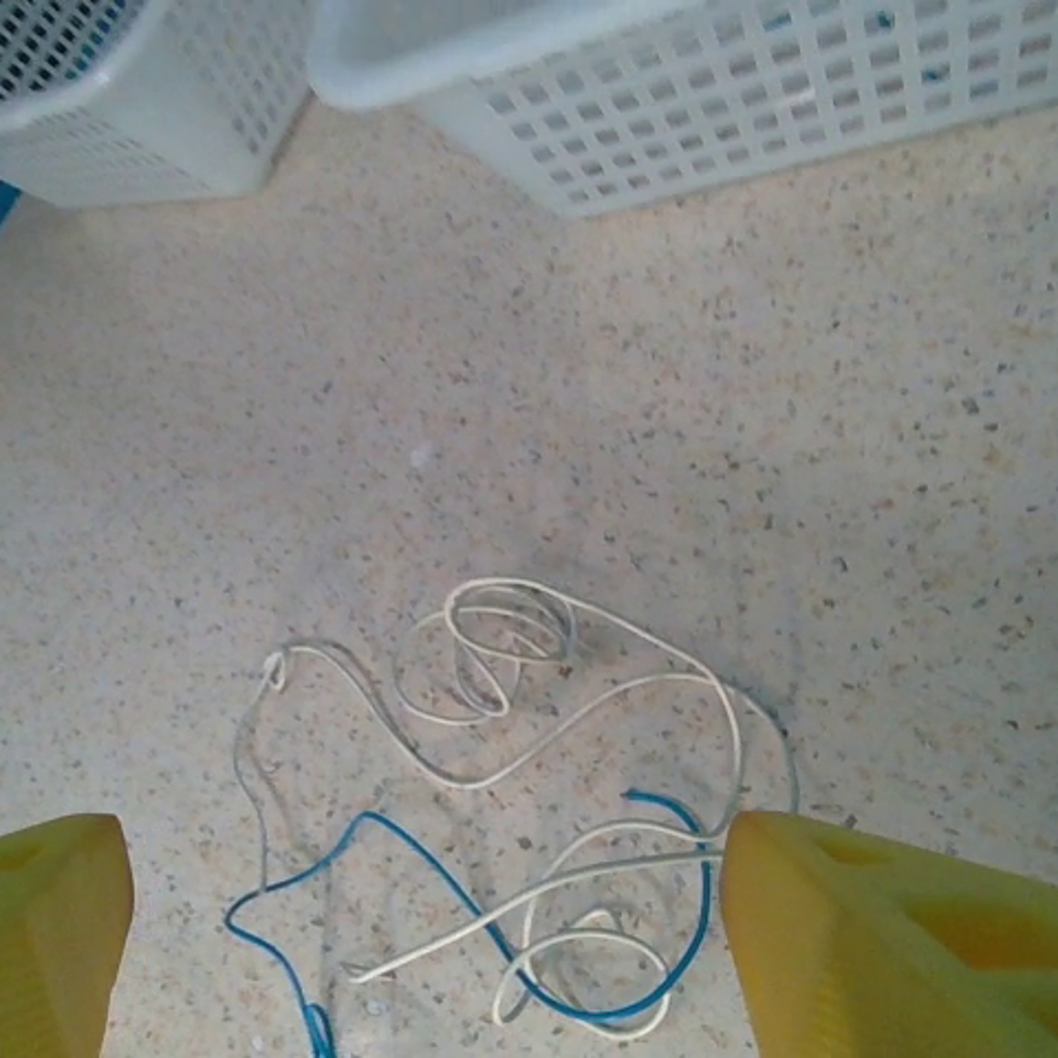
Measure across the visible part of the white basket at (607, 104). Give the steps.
True size ~ 18.7 cm
Opposite edges: (342, 108), (1026, 108)
Apparent size = 1026 - 342 = 684 px
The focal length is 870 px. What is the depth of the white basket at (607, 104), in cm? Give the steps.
Distance from the camera = focal length * true size / apparent size = 870 * 18.7 / 684 = 23.8 cm
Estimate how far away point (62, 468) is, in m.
0.431
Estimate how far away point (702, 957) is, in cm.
19.9
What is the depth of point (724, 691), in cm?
20.8
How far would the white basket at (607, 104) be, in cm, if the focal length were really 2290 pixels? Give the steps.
Distance from the camera = focal length * true size / apparent size = 2290 * 18.7 / 684 = 62.6 cm
